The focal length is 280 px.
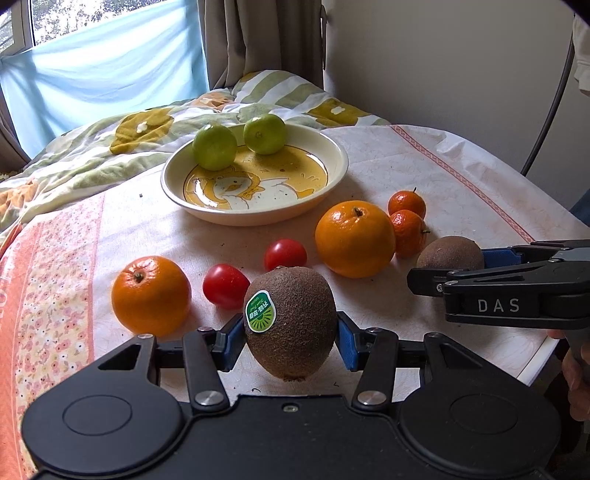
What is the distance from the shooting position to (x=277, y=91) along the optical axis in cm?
97.9

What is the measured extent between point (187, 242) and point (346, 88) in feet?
4.273

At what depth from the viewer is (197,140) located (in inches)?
11.13

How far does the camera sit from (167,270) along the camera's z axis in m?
0.172

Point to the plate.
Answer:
[332,173]

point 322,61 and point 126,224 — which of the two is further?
point 322,61

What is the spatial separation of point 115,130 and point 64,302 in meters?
0.925

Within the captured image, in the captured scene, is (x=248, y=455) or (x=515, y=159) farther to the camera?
(x=515, y=159)

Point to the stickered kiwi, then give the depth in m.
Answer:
(291,325), 0.121 m

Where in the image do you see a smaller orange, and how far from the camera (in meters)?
(151,293), 0.157 meters

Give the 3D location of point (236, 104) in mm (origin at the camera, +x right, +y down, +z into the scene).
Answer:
(-212, -595, 948)

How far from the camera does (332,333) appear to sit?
12.8 centimetres

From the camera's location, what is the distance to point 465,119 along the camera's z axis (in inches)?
27.36

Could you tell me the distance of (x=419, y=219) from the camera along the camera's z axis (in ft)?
0.699

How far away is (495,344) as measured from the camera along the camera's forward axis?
164 millimetres

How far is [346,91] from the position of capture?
1.179 metres

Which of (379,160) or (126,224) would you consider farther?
(379,160)

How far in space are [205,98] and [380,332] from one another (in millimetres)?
1219

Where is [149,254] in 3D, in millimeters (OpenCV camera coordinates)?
(-131, -2, 232)

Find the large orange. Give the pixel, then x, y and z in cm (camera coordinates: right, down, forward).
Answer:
(353,238), at (4.3, -1.2, 18.5)

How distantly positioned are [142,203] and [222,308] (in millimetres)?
183
